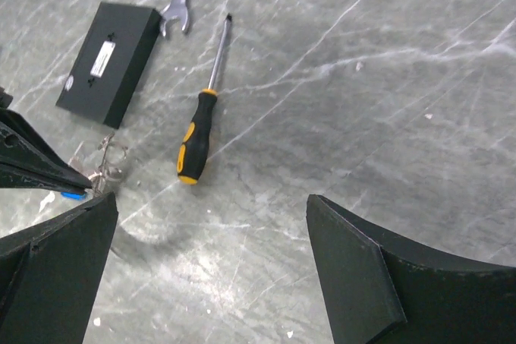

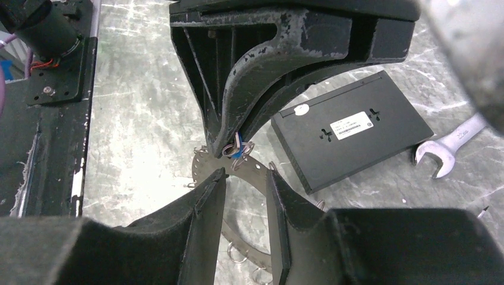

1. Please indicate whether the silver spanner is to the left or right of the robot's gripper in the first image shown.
left
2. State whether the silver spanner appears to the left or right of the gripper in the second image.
right
